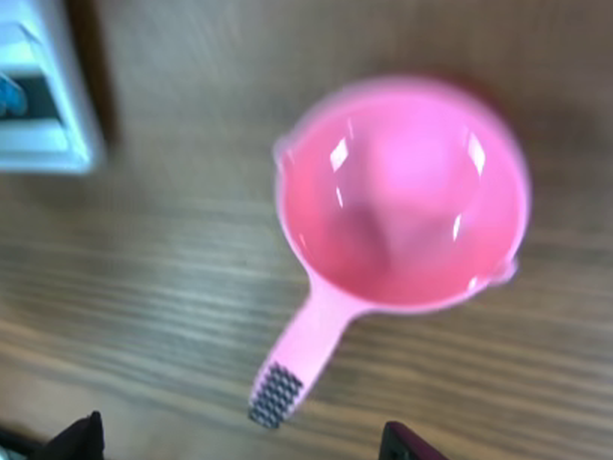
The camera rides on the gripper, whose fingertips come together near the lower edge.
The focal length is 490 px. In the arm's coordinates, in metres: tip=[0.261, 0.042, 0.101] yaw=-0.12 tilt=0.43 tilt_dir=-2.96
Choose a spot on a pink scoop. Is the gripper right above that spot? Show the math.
Pink scoop: at (404, 188)
Going straight down, the gripper lands at: (357, 228)
Error right in the picture ~ 0.013 m
Error up in the picture ~ 0.017 m
Picture right, in the arm's axes = (cos(yaw), sin(yaw)) = (cos(-0.12), sin(-0.12)) = (0.993, -0.120)
Picture up, in the arm's axes = (-sin(yaw), cos(yaw)) = (0.120, 0.993)
Move = error right * picture right + error up * picture up = 0.013 * (0.993, -0.120) + 0.017 * (0.120, 0.993) = (0.015, 0.015) m
New position = tip + move = (0.261, 0.042) + (0.015, 0.015) = (0.276, 0.057) m
Length of the move = sqrt(0.015**2 + 0.015**2) = 0.021 m
Lined up (within 0.02 m)? 0.021 >= 0.02, so no
